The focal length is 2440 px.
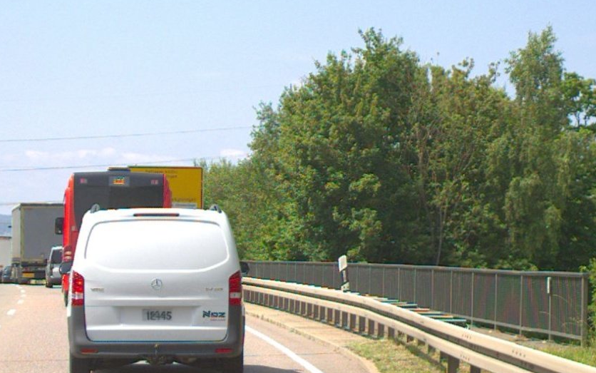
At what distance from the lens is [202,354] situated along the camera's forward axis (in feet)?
81.2

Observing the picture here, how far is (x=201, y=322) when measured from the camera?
80.9 feet

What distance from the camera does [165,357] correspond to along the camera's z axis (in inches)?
999

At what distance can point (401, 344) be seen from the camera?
104 feet

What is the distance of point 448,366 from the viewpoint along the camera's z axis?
92.2 feet

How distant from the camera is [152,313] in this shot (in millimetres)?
24643

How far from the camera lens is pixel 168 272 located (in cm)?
2476
